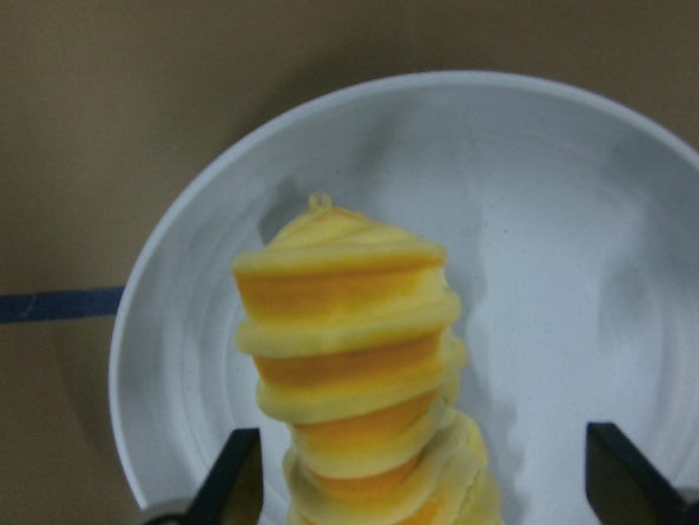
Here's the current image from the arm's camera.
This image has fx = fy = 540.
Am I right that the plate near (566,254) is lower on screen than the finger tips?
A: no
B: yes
A
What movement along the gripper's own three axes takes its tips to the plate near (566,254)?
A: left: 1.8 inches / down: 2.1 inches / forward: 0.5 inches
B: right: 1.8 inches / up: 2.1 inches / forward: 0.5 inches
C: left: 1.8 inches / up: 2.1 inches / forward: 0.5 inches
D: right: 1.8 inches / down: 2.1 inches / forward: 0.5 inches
B
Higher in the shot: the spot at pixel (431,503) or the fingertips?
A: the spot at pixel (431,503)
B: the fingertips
B
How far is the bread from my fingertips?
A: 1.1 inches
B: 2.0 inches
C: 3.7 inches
B
